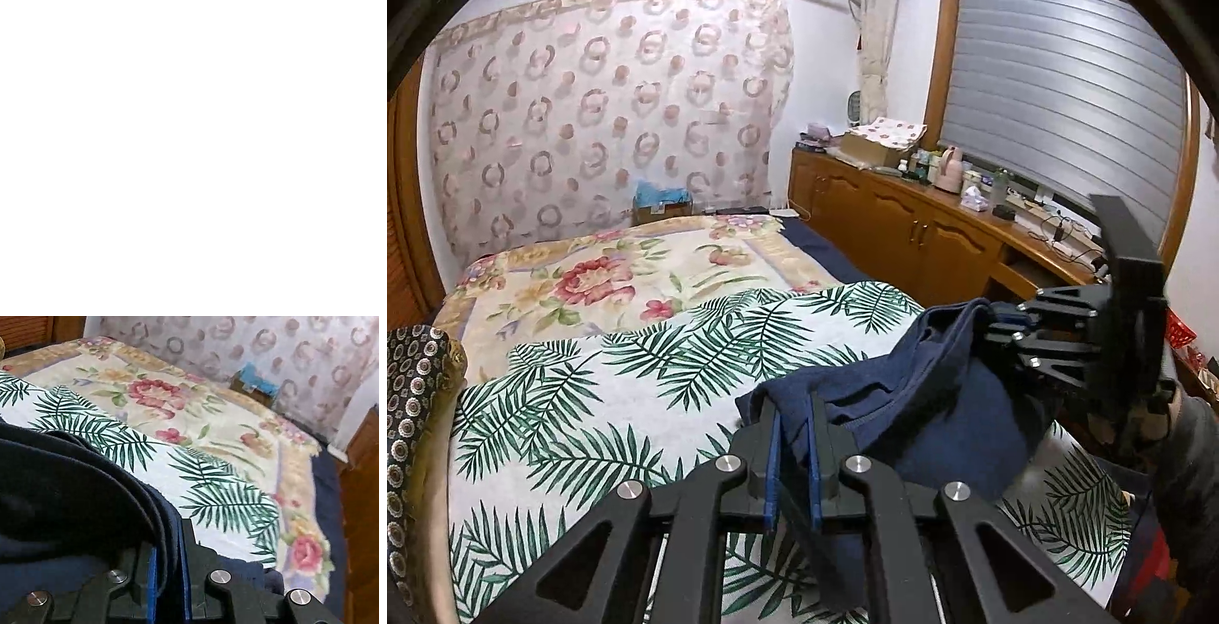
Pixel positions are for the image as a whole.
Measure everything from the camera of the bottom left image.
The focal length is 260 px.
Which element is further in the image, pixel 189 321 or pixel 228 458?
pixel 189 321

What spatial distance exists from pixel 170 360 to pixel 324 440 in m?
1.296

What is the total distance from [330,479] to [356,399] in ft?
3.319

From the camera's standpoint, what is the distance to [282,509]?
0.716m

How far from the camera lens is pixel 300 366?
5.191 feet

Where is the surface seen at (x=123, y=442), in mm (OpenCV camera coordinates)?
(-66, -27, 256)

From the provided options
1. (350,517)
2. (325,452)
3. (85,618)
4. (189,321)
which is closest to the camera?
(85,618)

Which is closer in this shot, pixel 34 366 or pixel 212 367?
pixel 34 366

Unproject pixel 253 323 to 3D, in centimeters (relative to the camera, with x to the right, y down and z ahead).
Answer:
(45.3, -98.0, 153.7)

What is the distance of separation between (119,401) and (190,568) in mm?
851

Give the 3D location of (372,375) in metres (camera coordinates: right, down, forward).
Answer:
(1.303, -0.641, 1.424)

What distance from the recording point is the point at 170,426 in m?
0.844

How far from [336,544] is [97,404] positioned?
2.852ft

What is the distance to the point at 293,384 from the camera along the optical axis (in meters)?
1.655

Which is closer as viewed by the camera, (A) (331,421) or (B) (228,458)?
(B) (228,458)

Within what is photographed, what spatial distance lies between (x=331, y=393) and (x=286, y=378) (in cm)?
34.0

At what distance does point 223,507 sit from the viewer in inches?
9.98

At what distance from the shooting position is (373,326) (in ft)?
4.049

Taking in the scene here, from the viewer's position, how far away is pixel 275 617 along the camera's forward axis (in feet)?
0.222

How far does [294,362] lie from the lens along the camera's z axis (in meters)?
1.587

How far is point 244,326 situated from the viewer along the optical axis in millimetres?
1569

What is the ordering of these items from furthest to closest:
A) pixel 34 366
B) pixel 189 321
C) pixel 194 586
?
pixel 189 321
pixel 34 366
pixel 194 586

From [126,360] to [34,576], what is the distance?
47.10 inches
